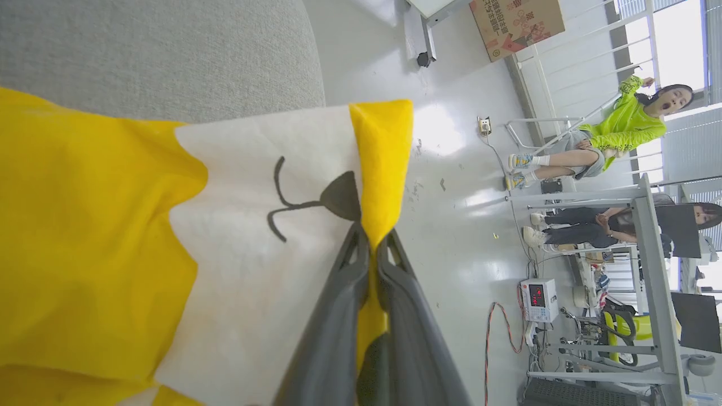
Q: Is the surface at x=508, y=40 out past 5 feet from the camera?
A: yes
Q: ok so the surface at x=545, y=298 and the surface at x=365, y=245, which one is further away from the camera in this shot
A: The surface at x=545, y=298, I'd say.
Q: How much more distant from the viewpoint is the surface at x=503, y=85 than the surface at x=491, y=296?
A: Roughly 2.8 feet.
